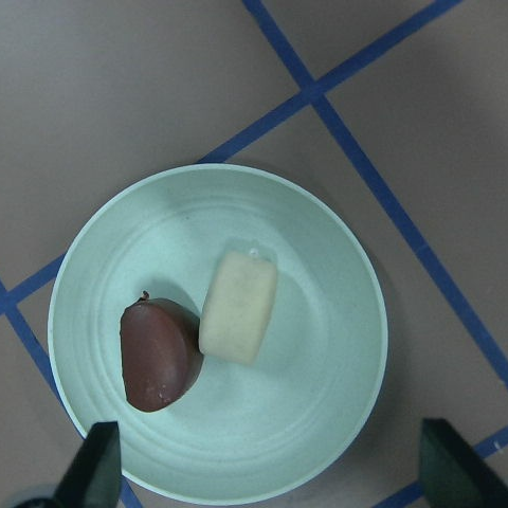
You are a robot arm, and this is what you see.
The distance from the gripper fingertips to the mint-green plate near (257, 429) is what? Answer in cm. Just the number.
15.3
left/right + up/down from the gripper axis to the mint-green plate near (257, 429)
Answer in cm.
right 0.6 / down 6.5
